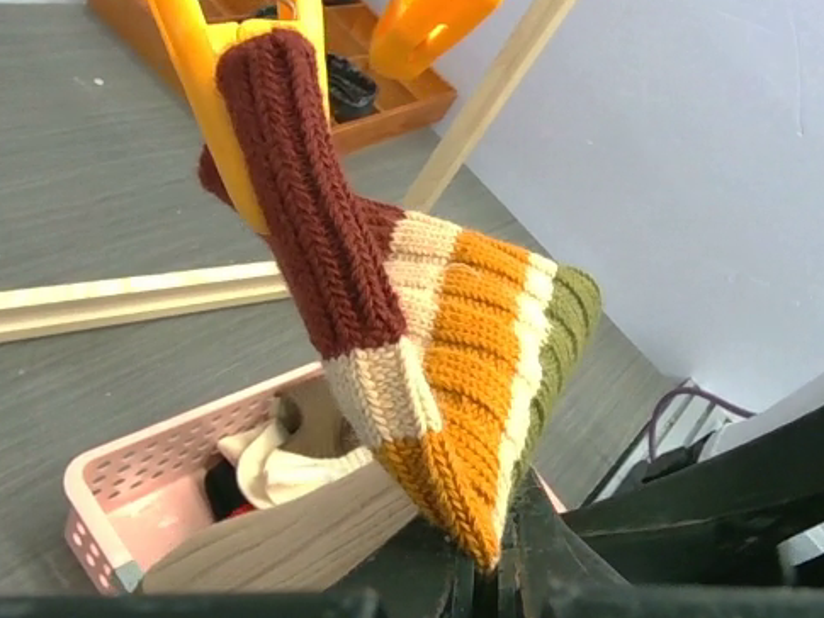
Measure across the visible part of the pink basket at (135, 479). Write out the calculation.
Physical size ≈ 14.9 cm
Edges: (74, 550), (270, 380)
Size in pixels = √((270 − 74)² + (550 − 380)²) = 259 px
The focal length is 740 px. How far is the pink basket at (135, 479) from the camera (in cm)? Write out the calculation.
Distance = focal length × physical size / size in pixels = 740 × 14.9 / 259 = 42.6 cm
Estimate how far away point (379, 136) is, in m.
0.872
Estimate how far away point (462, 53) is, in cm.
94.5
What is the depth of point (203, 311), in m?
0.593
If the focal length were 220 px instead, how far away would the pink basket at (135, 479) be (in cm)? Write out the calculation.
Distance = focal length × physical size / size in pixels = 220 × 14.9 / 259 = 12.7 cm
